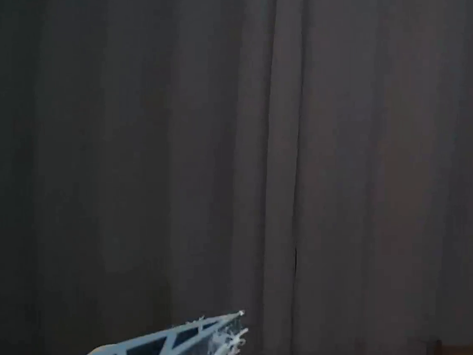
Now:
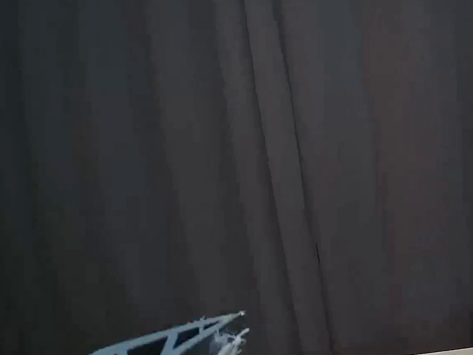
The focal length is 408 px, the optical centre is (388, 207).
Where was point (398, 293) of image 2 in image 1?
[364, 307]
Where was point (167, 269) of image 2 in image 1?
[144, 244]
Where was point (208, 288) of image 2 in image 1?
[181, 270]
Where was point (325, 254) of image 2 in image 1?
[303, 258]
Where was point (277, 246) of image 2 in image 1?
[258, 242]
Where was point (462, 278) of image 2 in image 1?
[427, 304]
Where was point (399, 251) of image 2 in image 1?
[373, 267]
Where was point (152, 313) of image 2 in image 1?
[119, 284]
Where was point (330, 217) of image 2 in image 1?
[314, 223]
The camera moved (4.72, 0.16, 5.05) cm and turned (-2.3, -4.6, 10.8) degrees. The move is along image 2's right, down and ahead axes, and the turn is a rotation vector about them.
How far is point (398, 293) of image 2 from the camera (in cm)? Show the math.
In image 1: (364, 307)
Lens distortion: small
With the camera's turn undone = (364, 307) rotated by (2.3, 4.6, -10.8) degrees = (414, 290)
Shift in x = 414 - 398 = 16 px
Pixels from centre = 414 - 388 = 26 px
Depth = (focal length * move right - pixels from centre * move ahead) / shift = (408 * 4.72 - 26 * 5.05) / 16 = (1925.76 - 131.3) / 16 = 1794.46 / 16 = 112.2 cm
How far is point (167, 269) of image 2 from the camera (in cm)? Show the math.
In image 1: (144, 244)
Lens distortion: too large to triangulate
Depth ≈ 105.6 cm
